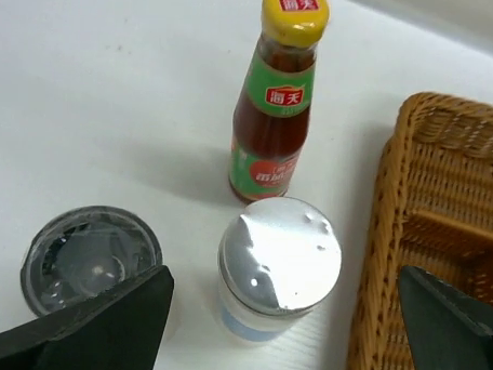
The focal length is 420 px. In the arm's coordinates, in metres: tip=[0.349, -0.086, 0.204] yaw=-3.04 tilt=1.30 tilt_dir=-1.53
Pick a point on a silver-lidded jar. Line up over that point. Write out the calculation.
Silver-lidded jar: pixel (279, 250)
Spot straight below the gripper: (263, 306)
Error right in the picture: about 0.006 m
Error up in the picture: about 0.026 m
Picture right, in the arm's axes = (cos(yaw), sin(yaw)) = (cos(-3.04), sin(-3.04)) = (-0.995, -0.101)
Picture up, in the arm's axes = (-sin(yaw), cos(yaw)) = (0.101, -0.995)
Move = error right * picture right + error up * picture up = 0.006 * (-0.995, -0.101) + 0.026 * (0.101, -0.995) = (-0.003, -0.026) m
Target = tip + move = (0.349, -0.086) + (-0.003, -0.026) = (0.346, -0.112) m
Distance to move = sqrt((-0.003)^2 + (-0.026)^2) = 0.026 m
Lined up before the move (within 0.02 m)? 0.026 >= 0.02, so no
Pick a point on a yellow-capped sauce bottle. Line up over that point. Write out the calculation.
Yellow-capped sauce bottle: pixel (272, 109)
Spot straight below the gripper: (263, 306)
Error right in the picture: about 0.003 m
Error up in the picture: about 0.119 m
Picture right, in the arm's axes = (cos(yaw), sin(yaw)) = (cos(-3.04), sin(-3.04)) = (-0.995, -0.101)
Picture up, in the arm's axes = (-sin(yaw), cos(yaw)) = (0.101, -0.995)
Move = error right * picture right + error up * picture up = 0.003 * (-0.995, -0.101) + 0.119 * (0.101, -0.995) = (0.009, -0.119) m
Target = tip + move = (0.349, -0.086) + (0.009, -0.119) = (0.358, -0.205) m
Distance to move = sqrt(0.009^2 + (-0.119)^2) = 0.119 m
Lined up before the move (within 0.02 m)? 0.119 >= 0.02, so no
